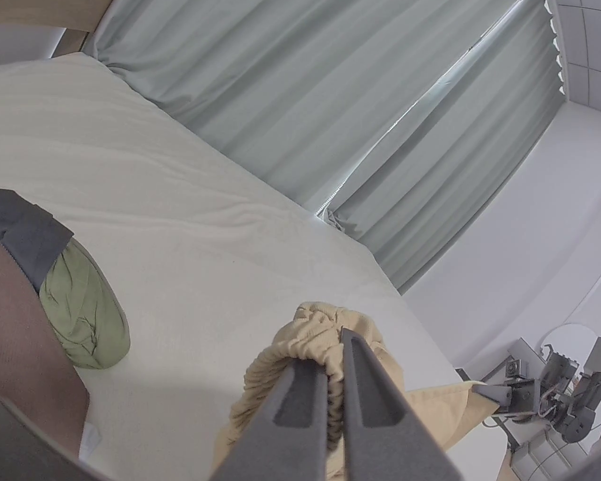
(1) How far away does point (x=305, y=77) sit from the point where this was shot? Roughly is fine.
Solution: Maybe 95 cm.
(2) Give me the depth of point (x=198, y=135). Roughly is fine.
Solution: I'd say 100 cm.
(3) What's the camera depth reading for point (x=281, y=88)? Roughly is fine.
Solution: I'd estimate 97 cm.
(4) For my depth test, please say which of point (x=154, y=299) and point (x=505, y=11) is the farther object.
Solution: Farther: point (x=505, y=11)
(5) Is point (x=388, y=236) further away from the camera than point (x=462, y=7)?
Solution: Yes.
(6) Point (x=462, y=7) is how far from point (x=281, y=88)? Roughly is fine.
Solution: approx 117 cm
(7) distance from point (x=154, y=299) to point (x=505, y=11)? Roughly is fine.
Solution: The distance is about 224 cm.
